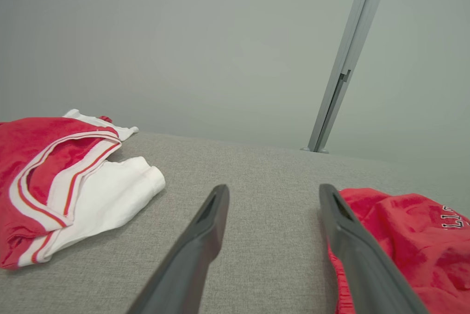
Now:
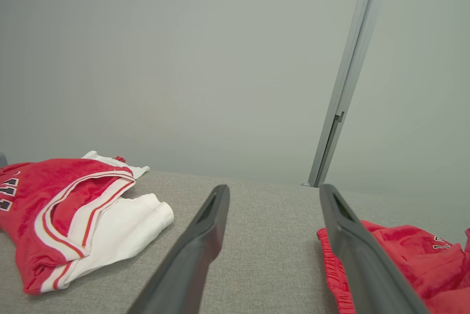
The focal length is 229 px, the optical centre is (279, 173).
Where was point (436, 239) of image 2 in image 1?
[444, 208]
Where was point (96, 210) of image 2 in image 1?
[78, 175]
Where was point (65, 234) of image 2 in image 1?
[43, 202]
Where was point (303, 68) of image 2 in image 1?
[307, 17]
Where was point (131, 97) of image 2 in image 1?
[114, 48]
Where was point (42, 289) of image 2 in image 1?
[20, 263]
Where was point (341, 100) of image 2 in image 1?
[347, 58]
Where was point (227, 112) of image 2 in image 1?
[221, 67]
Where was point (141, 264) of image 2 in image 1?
[131, 234]
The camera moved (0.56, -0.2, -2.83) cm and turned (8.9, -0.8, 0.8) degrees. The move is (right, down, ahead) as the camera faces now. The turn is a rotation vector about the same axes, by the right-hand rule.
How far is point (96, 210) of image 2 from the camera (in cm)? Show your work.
Match in image 1: (78, 175)
Lens distortion: too large to triangulate
Depth ≈ 26.4 cm
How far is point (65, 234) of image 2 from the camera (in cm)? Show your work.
Match in image 1: (43, 202)
Lens distortion: too large to triangulate
Depth ≈ 23.1 cm
